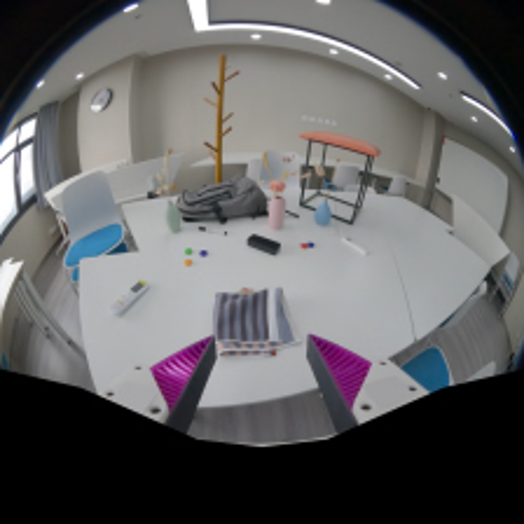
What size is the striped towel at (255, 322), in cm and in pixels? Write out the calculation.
True size ~ 20.0 cm
Endpoints: (213, 326), (288, 320)
Size in the image = sqrt((288 - 213)**2 + (326 - 320)**2) = 75 px
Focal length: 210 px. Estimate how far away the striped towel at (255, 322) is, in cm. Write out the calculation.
Depth = focal length * true size / size in the image = 210 * 20.0 / 75 = 56.0 cm
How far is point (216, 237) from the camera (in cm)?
87.4
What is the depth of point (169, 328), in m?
0.499
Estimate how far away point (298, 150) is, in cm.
278.9
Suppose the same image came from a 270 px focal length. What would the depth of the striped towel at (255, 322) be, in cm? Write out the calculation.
Depth = focal length * true size / size in the image = 270 * 20.0 / 75 = 72.0 cm
